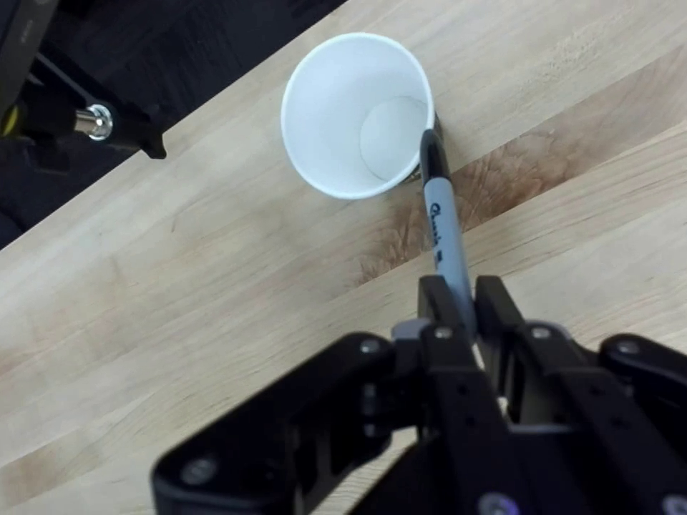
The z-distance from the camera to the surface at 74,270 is 51 centimeters.
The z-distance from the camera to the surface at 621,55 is 33 centimeters.
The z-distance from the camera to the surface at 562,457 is 9 centimeters.
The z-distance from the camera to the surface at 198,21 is 145 centimeters.
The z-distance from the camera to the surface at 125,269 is 49 centimeters.
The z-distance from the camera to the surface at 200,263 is 46 centimeters.
